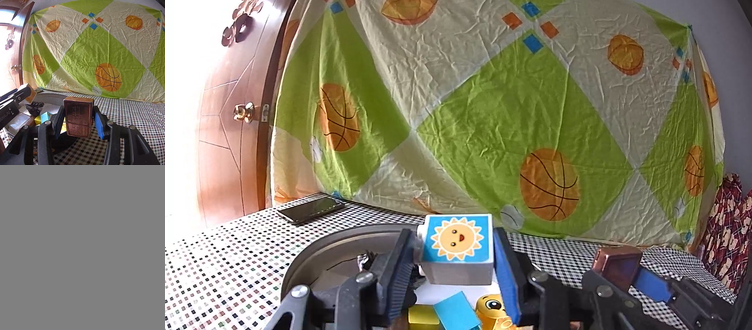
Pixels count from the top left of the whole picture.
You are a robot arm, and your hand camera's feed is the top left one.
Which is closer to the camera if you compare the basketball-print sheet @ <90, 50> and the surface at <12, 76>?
It's the basketball-print sheet @ <90, 50>.
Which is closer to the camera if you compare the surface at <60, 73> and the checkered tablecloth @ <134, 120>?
It's the checkered tablecloth @ <134, 120>.
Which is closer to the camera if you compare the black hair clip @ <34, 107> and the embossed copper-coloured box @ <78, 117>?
It's the embossed copper-coloured box.
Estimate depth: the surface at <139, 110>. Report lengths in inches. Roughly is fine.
About 12 in.
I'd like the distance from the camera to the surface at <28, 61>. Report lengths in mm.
Close to 567 mm.
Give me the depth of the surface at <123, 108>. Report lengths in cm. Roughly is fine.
The depth is 33 cm.
